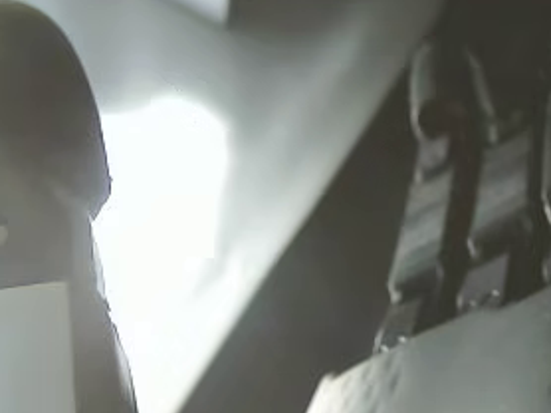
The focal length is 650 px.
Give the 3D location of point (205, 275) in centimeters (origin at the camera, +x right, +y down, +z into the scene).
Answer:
(-4.4, 4.6, 46.4)

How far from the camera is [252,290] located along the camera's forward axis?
18.15 inches

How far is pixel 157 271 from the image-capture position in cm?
46.5

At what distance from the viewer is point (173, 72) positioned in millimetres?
459

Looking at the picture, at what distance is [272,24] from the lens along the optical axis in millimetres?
459

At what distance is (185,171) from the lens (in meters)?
0.462

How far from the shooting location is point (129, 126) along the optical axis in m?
0.461

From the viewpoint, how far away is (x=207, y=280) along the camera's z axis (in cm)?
46.4

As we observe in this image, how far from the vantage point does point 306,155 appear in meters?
0.460

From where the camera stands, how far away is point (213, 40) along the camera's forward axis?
0.459m
